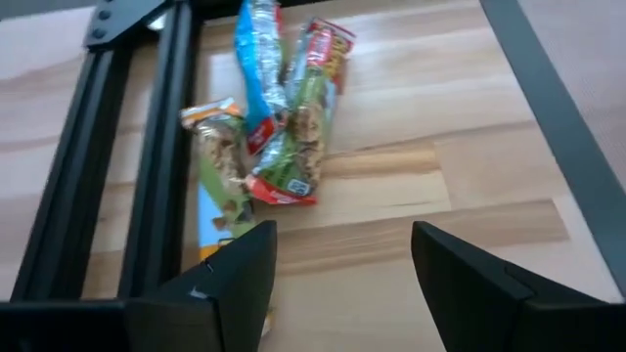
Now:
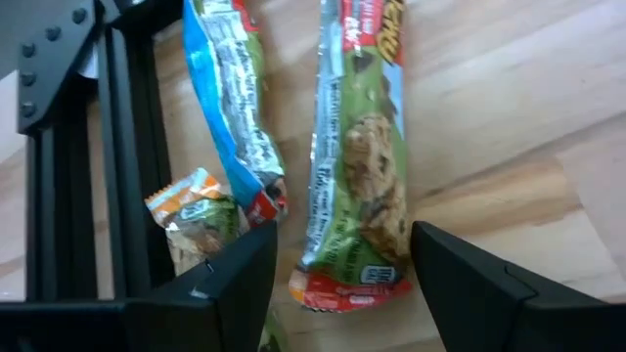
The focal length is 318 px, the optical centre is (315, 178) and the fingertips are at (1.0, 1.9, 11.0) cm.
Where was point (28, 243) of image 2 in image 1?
[66, 127]
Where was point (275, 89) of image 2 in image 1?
[286, 69]
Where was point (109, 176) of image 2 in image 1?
[155, 95]
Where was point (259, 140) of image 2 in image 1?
[277, 88]
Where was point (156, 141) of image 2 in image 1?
[191, 82]
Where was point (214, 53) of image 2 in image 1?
[258, 38]
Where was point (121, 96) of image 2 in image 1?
[179, 46]
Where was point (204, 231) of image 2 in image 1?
[225, 130]
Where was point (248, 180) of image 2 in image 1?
[263, 108]
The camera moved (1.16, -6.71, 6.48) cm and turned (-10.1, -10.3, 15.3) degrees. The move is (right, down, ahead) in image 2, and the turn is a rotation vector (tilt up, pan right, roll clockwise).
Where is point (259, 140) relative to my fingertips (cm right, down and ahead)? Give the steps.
Same point in image 1: (277, 88)
Lens distortion: small
Corrected for the turn = (277, 88) rotated by (10.1, 10.3, -15.3) degrees = (302, 32)
Parallax in y = 32 - 140 = -108 px
Pixels from centre = 32 - 178 = -146 px
Depth = (focal length · move down - pixels from centre · move ahead) / parallax = (318 · (-6.71) - (-146) · 6.48) / (-108) = (-2133.78 - (-946.08)) / (-108) = -1187.7 / (-108) = 11.0 cm
Right of the camera = (x - centre x) · depth / focal length = (259 - 315) · 11.0 / 318 = -1.9 cm
Down from the camera = (y - centre y) · depth / focal length = (140 - 178) · 11.0 / 318 = -1.3 cm
Offset = (right, down, depth) - fingertips = (-1.9, -1.3, 11.0) - (1.0, 1.9, 11.0) = (-2.9, -3.2, 0.0) cm
Between the fingers? no
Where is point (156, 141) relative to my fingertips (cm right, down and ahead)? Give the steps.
Same point in image 1: (191, 82)
Lens distortion: small
Corrected for the turn = (191, 82) rotated by (10.1, 10.3, -15.3) degrees = (219, 55)
Parallax in y = 55 - 141 = -86 px
Pixels from centre = 55 - 178 = -123 px
Depth = (focal length · move down - pixels from centre · move ahead) / parallax = (318 · (-6.71) - (-123) · 6.48) / (-86) = (-2133.78 - (-797.04)) / (-86) = -1336.74 / (-86) = 15.5 cm
Right of the camera = (x - centre x) · depth / focal length = (156 - 315) · 15.5 / 318 = -7.8 cm
Down from the camera = (y - centre y) · depth / focal length = (141 - 178) · 15.5 / 318 = -1.8 cm
Offset = (right, down, depth) - fingertips = (-7.8, -1.8, 15.5) - (1.0, 1.9, 11.0) = (-8.8, -3.7, 4.5) cm
Between the fingers? no
